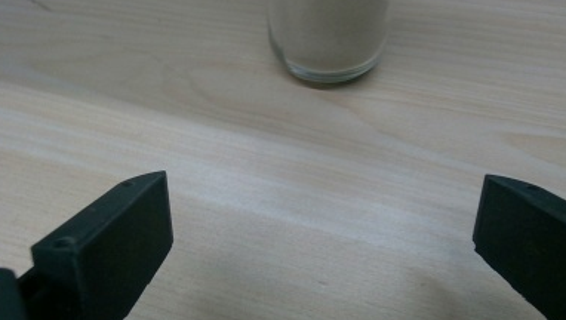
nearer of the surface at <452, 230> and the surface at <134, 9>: the surface at <452, 230>
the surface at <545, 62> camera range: 9 in
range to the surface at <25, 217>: 7 in
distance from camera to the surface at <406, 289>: 6 in
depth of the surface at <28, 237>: 6 in
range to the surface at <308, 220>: 6 in
